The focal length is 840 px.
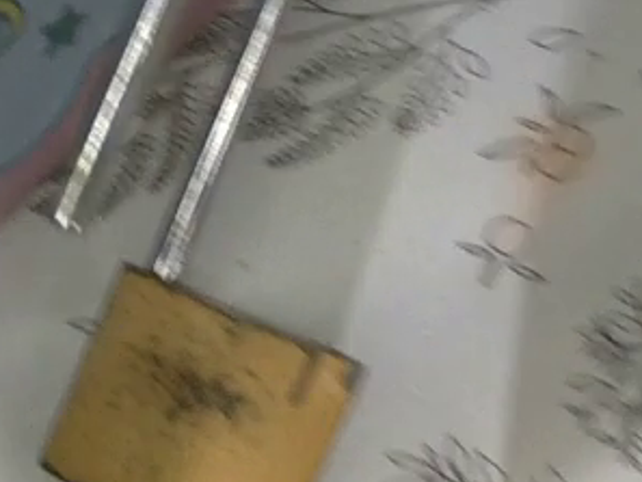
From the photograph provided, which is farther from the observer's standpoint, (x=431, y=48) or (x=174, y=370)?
(x=431, y=48)

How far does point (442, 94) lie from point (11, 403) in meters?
0.071

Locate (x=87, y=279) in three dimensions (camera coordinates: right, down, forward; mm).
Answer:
(-31, 5, 109)

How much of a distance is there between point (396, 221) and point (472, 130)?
0.056 ft

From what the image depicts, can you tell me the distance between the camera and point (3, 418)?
4.02 inches

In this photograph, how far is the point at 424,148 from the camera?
0.118 meters

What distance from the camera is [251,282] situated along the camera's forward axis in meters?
0.110

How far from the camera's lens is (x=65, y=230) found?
0.363ft

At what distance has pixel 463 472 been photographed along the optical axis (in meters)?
0.105

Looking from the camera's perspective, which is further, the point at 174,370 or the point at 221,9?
the point at 221,9

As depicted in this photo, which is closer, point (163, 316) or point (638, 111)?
point (163, 316)

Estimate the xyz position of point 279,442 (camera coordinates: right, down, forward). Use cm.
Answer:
(-0.5, 2.2, 9.1)

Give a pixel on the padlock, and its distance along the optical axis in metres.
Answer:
(195, 416), 0.091 metres

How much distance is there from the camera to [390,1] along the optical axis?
0.411ft

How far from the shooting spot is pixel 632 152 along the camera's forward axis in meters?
0.121

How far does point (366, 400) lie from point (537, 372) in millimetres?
22

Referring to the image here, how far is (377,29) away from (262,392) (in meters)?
0.058

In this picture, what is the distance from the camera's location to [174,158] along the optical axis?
0.115 metres
